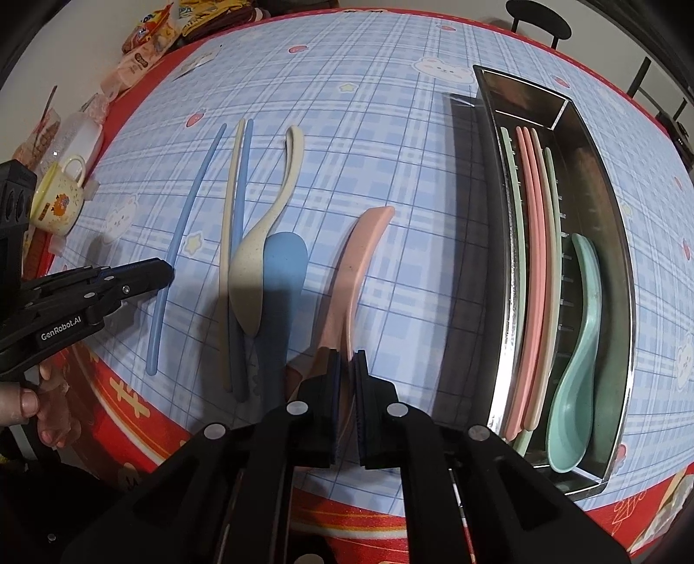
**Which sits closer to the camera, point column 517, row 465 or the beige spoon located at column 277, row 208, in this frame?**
For point column 517, row 465 versus the beige spoon located at column 277, row 208, closer to the camera is point column 517, row 465.

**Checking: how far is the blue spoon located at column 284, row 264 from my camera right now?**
The distance between the camera and the blue spoon located at column 284, row 264 comes out to 0.141 m.

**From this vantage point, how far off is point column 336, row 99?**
Looking through the camera, point column 336, row 99 is about 0.191 m away.

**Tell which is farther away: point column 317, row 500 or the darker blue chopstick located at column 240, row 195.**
Between point column 317, row 500 and the darker blue chopstick located at column 240, row 195, the object deeper in the scene is the darker blue chopstick located at column 240, row 195.

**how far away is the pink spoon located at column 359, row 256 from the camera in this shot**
Looking through the camera, the pink spoon located at column 359, row 256 is about 0.141 m away.

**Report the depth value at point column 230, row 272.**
Along the camera's viewing axis, point column 230, row 272 is 0.136 m out.

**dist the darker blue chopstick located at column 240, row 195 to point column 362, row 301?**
The straight-line distance between the darker blue chopstick located at column 240, row 195 and point column 362, row 301 is 0.117 m.

